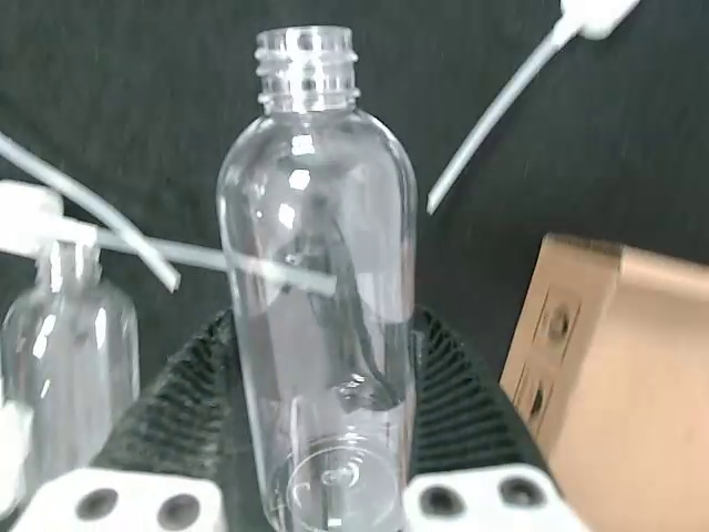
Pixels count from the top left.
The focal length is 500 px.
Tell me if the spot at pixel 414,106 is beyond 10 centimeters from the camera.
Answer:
yep
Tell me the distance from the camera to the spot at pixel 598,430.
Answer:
22.7 centimeters
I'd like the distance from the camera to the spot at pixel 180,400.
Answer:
10.0 centimeters
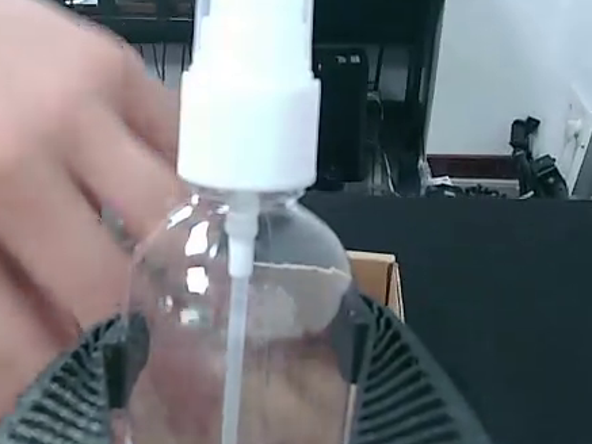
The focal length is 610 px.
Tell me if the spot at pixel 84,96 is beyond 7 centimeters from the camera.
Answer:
yep
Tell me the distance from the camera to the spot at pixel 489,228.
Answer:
32.5 centimeters
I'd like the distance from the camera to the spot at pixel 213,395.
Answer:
11.2 centimeters
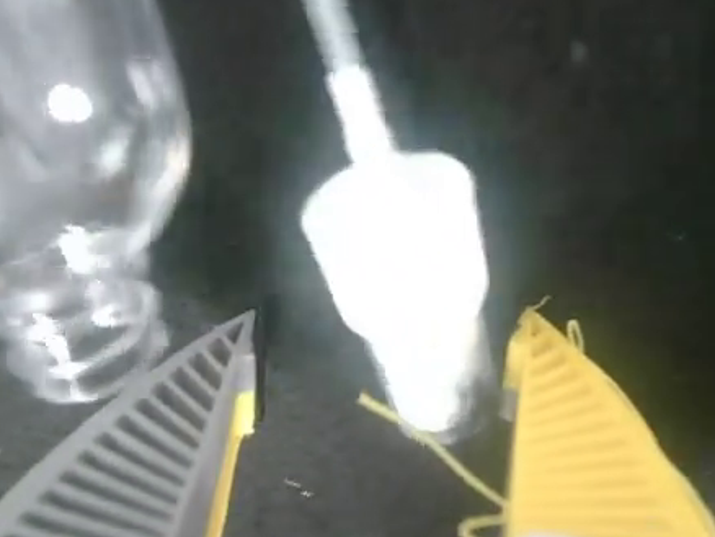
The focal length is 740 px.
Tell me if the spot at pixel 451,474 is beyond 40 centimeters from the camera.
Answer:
nope
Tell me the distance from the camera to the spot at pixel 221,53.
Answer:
11.0 centimeters
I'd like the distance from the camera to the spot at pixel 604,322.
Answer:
14.2 centimeters
